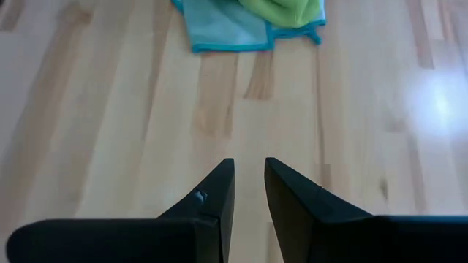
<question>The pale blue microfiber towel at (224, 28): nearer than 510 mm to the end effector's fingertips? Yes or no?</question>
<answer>yes</answer>
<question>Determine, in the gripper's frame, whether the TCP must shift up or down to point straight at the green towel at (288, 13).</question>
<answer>up</answer>
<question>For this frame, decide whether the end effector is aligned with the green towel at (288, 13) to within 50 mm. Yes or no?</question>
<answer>no</answer>
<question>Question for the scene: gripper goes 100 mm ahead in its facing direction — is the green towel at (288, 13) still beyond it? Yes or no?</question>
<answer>yes</answer>
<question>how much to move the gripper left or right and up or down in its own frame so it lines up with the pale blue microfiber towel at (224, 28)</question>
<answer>21 mm left / 70 mm up</answer>
